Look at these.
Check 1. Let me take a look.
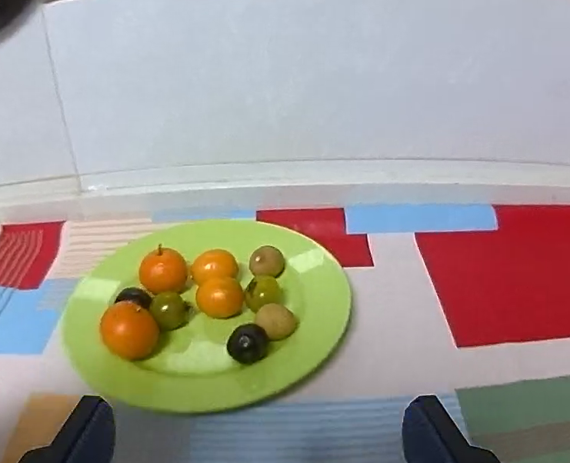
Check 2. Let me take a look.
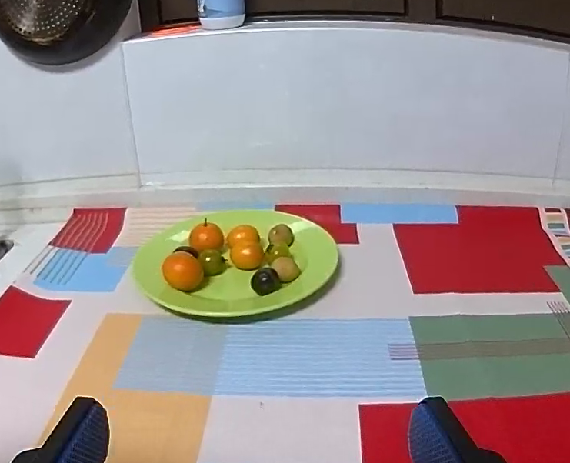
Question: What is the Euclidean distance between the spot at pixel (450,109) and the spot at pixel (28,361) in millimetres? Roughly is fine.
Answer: 555 mm

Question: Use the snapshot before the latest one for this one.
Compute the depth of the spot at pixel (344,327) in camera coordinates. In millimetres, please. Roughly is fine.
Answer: 312 mm

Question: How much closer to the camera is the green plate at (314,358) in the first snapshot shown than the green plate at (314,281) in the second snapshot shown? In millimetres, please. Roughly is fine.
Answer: 162 mm

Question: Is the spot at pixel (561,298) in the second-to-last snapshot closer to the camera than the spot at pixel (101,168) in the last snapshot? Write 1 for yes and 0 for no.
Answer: 1

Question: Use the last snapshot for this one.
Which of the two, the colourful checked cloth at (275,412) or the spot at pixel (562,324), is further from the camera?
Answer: the spot at pixel (562,324)

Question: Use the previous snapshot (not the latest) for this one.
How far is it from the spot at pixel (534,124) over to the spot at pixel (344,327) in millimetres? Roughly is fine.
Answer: 302 mm

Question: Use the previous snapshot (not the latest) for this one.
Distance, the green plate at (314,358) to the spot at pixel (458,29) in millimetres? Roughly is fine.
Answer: 315 mm

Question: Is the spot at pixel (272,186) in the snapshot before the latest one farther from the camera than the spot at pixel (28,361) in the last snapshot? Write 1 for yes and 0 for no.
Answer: 1

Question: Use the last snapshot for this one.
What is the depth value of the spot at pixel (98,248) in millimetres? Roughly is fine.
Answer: 567 mm

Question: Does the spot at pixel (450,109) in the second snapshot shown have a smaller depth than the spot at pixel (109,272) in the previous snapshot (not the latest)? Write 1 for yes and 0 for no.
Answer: 0

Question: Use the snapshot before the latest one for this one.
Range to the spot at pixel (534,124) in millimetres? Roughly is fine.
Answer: 430 mm

